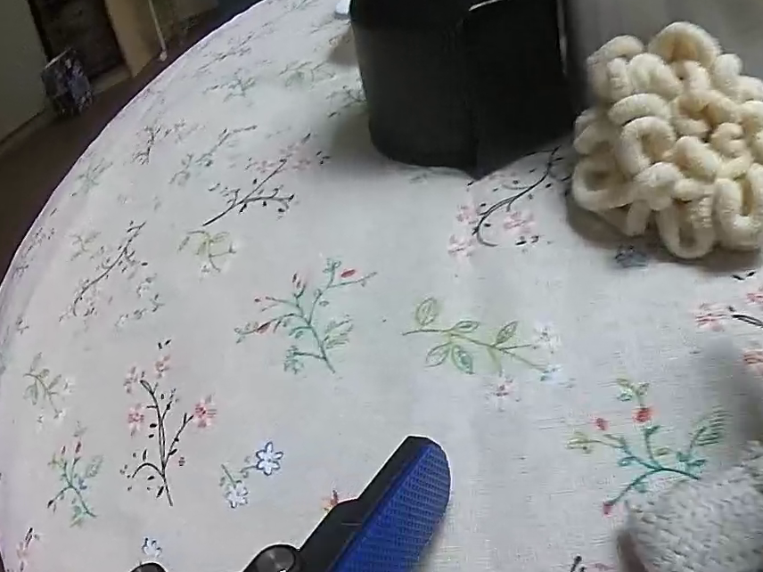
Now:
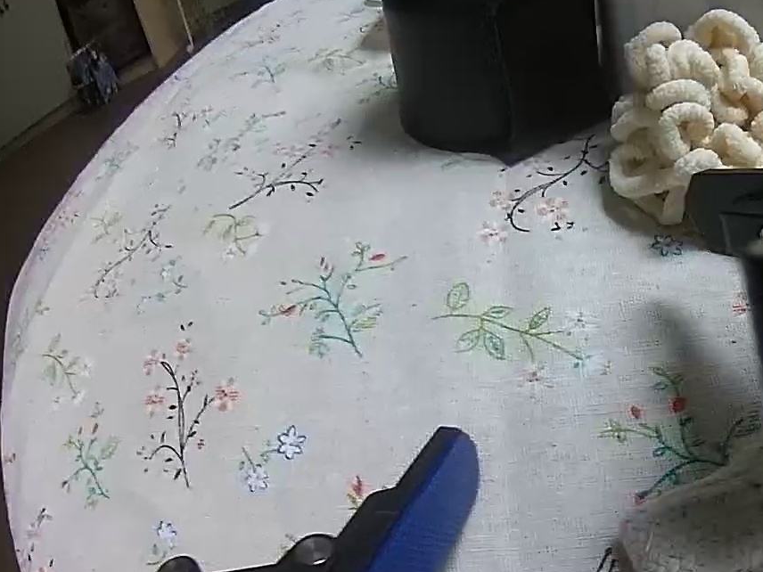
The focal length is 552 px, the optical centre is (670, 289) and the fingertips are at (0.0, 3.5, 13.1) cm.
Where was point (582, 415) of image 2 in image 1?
[550, 427]
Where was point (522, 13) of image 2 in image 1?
[487, 28]
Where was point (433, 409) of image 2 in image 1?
[404, 423]
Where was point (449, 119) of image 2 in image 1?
[417, 134]
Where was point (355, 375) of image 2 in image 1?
[328, 391]
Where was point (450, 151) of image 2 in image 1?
[418, 166]
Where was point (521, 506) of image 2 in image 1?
[492, 516]
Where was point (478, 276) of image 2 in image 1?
[446, 291]
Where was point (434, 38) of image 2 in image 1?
[401, 53]
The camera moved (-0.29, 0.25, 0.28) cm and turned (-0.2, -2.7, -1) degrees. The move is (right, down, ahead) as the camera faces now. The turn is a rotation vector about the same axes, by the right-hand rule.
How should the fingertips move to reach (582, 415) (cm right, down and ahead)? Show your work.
Match in image 1: (550, 427)
Lens distortion: small
Corrected for the turn = (550, 427) rotated by (0.2, 2.7, 1) degrees = (575, 422)
Parallax in x = 575 - 582 = -7 px, too small to triangulate
Depth ~ 12.6 cm
Right of the camera ~ -2.1 cm
Down from the camera ~ 3.0 cm
From the fingertips = (right, down, depth) - fingertips = (-2.1, 3.0, 12.6) - (0.0, 3.5, 13.1) = (-2.1, -0.5, -0.5) cm
If I closed now, would that point be between the fingertips? maybe
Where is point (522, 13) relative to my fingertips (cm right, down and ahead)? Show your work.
Match in image 1: (487, 28)
Lens distortion: significant, but it mostly cancels in the depth
Corrected for the turn = (487, 28) rotated by (0.2, 2.7, 1) degrees = (520, 26)
Parallax in y = 26 - 13 = 13 px
Pixels from centre = 26 - 289 = -263 px
Depth = (focal length * move down - pixels from centre * move ahead) / parallax = (552 * 0.25 - (-263) * 0.28) / 13 = (138 - (-73.64)) / 13 = 211.64 / 13 = 16.3 cm
Right of the camera ~ -4.9 cm
Down from the camera ~ -9.2 cm
From the fingertips = (right, down, depth) - fingertips = (-4.9, -9.2, 16.3) - (0.0, 3.5, 13.1) = (-4.9, -12.7, 3.2) cm
If I closed now, would that point be between the fingertips? no
